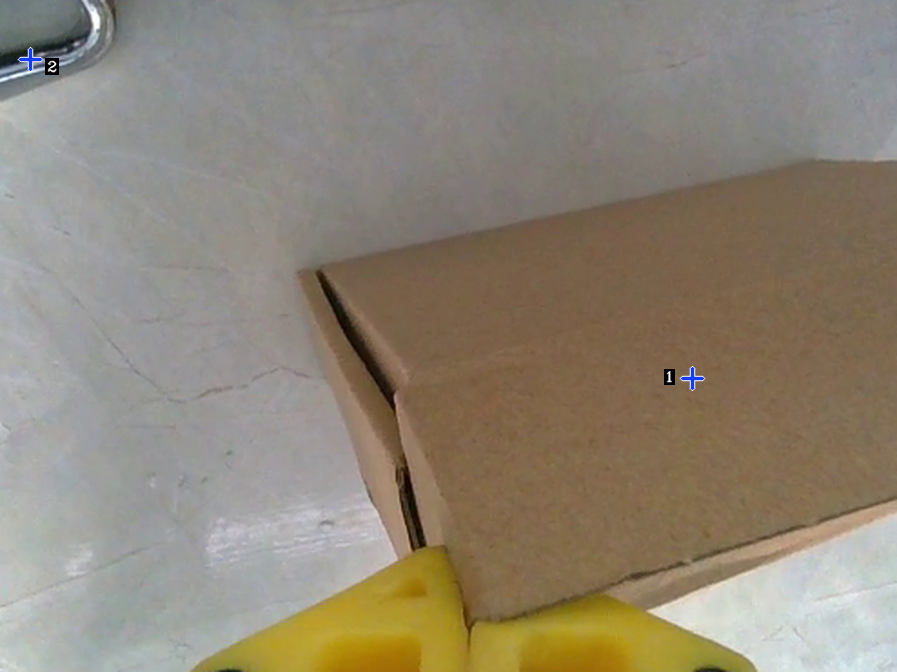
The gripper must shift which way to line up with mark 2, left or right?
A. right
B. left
B.
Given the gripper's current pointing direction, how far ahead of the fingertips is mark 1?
23 mm.
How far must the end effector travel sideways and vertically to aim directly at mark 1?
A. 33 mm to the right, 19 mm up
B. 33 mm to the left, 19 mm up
A.
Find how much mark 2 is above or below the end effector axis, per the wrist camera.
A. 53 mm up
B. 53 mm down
A.
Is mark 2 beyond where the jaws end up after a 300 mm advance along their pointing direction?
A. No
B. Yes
A.
